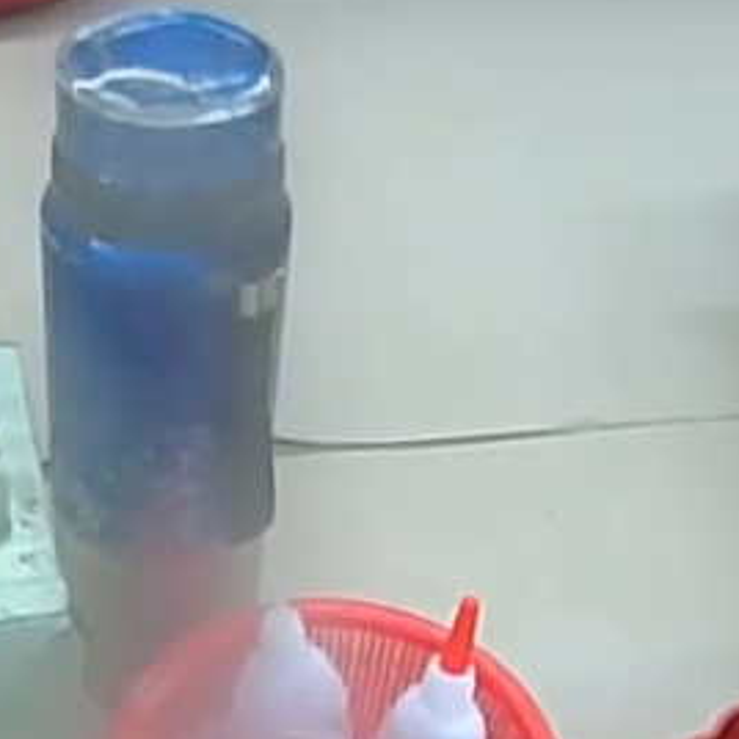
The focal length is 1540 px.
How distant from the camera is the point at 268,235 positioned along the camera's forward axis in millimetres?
471

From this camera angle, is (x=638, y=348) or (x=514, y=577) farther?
(x=638, y=348)

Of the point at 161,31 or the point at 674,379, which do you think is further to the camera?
the point at 674,379

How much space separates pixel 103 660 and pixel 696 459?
0.33 m

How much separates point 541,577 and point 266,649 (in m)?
0.23

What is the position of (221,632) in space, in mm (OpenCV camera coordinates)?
(-52, 93, 547)

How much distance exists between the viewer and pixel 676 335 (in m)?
0.84

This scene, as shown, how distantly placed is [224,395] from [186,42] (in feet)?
0.37

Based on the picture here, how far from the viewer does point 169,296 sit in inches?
18.75

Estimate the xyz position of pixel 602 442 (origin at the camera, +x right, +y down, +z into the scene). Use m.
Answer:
(0.113, 0.036, 0.759)

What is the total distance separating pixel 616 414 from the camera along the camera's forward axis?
0.81 meters

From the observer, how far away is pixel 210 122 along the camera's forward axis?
0.45 m

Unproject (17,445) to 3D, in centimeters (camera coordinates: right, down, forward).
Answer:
(-7.2, 1.5, 31.2)

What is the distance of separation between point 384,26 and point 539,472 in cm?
41.1

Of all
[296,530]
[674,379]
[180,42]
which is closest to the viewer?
[180,42]

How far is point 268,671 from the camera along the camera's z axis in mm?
534

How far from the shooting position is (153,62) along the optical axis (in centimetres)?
45.2

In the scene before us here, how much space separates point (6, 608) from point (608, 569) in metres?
0.50

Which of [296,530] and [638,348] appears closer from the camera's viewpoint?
[296,530]

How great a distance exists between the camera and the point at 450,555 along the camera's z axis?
29.03 inches

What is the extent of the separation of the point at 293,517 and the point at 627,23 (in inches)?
19.79

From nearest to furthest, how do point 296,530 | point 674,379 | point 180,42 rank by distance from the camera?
point 180,42, point 296,530, point 674,379

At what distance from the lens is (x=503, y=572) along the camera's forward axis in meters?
0.74
